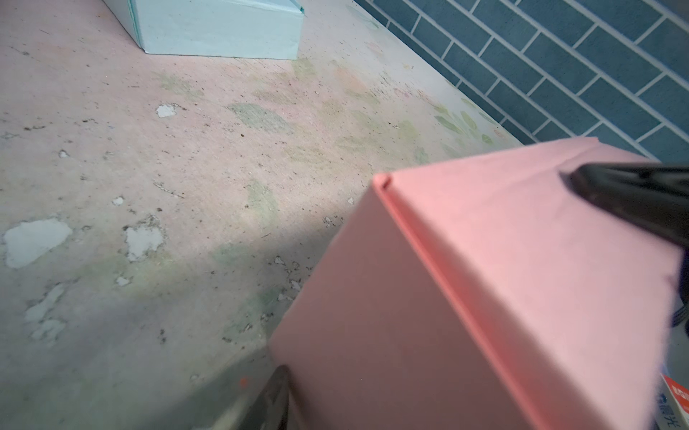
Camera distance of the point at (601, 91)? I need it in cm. The depth is 43.9 centimetres.
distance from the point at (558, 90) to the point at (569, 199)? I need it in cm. Roughly 60.2 centimetres in a straight line.
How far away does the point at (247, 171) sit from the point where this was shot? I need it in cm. About 16.2 centimetres.
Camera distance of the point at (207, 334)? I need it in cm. 10.6 centimetres, roughly.
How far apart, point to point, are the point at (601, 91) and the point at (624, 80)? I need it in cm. My estimate is 2.7 centimetres.
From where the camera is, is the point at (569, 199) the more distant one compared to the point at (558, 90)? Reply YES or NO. NO
